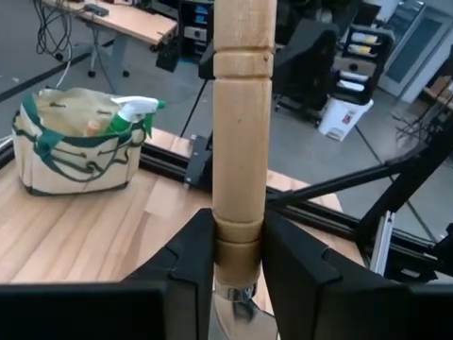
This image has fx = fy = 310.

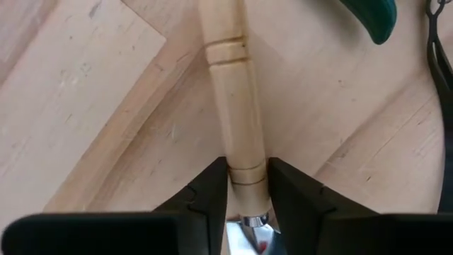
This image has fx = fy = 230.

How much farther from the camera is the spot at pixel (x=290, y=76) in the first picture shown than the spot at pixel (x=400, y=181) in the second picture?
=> 11.5cm.
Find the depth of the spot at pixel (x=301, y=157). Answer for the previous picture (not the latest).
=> 309.4cm.
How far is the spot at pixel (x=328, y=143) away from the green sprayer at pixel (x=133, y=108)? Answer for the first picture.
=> 345.2cm.
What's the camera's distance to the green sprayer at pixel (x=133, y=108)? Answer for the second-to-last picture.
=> 51.6cm.
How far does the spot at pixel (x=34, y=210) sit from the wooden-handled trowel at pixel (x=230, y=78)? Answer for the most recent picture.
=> 11.3cm.
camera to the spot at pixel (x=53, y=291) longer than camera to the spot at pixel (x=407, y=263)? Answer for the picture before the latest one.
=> No.
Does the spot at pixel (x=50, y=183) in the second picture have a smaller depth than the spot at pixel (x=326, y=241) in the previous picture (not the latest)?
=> Yes.
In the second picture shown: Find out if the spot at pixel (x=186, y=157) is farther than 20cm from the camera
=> No.
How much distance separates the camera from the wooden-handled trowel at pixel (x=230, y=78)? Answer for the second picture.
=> 8.9cm.
